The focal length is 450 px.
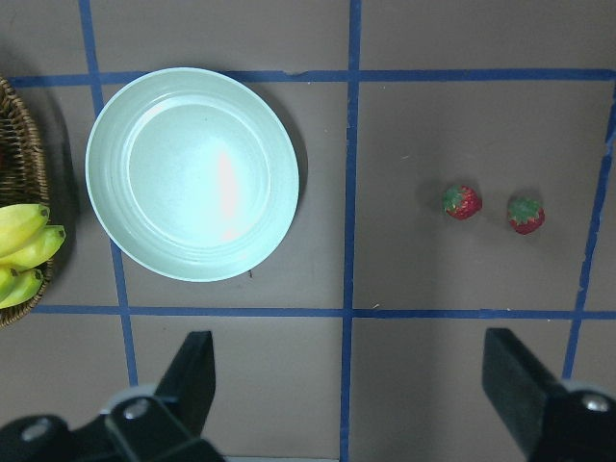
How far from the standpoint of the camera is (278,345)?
19.19 inches

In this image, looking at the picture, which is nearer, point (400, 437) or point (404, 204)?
point (404, 204)

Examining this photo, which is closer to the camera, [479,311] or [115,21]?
[115,21]

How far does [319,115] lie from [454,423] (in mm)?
371

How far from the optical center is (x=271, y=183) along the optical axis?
428mm

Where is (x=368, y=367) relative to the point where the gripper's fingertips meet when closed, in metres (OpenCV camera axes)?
(0.045, 0.112, 0.332)

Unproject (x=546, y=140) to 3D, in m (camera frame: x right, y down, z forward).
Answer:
(0.213, -0.083, 0.416)

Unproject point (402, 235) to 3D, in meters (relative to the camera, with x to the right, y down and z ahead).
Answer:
(0.086, 0.006, 0.447)

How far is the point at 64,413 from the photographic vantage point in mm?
524

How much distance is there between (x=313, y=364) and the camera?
1.616 feet

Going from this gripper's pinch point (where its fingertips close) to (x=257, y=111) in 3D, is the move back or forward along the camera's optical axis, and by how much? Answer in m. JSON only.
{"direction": "forward", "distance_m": 0.243}

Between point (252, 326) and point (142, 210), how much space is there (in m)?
0.165

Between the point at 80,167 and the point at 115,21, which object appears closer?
the point at 115,21

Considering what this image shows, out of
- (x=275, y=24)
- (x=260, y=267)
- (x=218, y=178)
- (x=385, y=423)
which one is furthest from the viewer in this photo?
(x=385, y=423)

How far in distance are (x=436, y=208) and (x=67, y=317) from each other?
0.406 m

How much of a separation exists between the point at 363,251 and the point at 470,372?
182mm

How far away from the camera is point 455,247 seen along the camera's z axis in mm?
449

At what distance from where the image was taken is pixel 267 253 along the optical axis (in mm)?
433

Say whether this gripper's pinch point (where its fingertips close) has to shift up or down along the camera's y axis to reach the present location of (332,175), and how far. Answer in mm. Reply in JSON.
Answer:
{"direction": "up", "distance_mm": 90}

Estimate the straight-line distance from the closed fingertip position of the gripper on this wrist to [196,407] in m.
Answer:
0.058

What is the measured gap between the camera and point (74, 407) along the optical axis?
522 millimetres

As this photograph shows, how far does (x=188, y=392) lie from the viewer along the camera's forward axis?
115 mm

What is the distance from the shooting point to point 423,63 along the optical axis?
1.317 ft

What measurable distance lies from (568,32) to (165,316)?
47.3cm

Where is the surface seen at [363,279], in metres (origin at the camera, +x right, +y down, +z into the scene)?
(0.048, 0.051, 0.462)

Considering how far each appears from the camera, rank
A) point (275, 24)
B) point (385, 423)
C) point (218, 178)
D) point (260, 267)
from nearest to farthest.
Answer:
point (275, 24), point (218, 178), point (260, 267), point (385, 423)

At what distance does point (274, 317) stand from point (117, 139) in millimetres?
234
